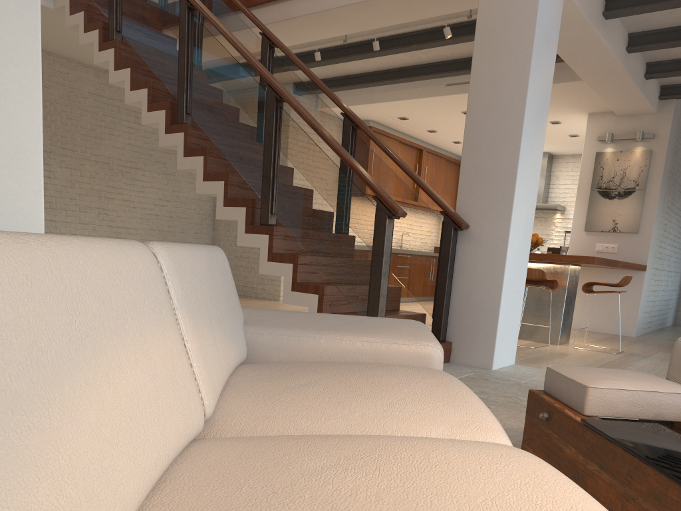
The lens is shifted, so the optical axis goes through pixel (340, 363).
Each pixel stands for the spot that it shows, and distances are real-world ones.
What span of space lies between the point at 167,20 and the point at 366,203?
2538 mm

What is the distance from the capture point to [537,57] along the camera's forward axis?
397 cm

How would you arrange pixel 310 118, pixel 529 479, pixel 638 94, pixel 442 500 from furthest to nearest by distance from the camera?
pixel 638 94
pixel 310 118
pixel 529 479
pixel 442 500

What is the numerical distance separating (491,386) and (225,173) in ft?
8.26

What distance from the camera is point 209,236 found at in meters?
9.31

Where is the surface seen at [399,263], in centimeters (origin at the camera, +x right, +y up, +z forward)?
(47, 80, 463)

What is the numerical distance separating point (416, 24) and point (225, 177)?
2861 millimetres

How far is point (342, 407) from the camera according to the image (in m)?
1.33

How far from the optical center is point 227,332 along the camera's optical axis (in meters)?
1.63

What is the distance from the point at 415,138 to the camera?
9954 millimetres

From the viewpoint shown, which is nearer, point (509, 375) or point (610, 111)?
point (509, 375)

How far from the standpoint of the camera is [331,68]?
732cm

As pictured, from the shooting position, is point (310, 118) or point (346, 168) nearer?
point (310, 118)

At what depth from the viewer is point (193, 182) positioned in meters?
8.89

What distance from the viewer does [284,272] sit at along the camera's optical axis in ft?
13.5

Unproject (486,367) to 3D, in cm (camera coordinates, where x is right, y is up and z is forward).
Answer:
(109, -3, 433)

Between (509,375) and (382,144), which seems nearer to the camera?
(509,375)

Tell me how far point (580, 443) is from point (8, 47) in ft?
6.27

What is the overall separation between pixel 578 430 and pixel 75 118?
761cm

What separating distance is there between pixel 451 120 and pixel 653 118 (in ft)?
8.79

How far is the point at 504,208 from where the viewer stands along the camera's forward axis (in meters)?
4.13

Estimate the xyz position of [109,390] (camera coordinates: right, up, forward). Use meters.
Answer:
(-0.29, -0.03, 0.73)

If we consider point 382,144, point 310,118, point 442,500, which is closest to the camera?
point 442,500
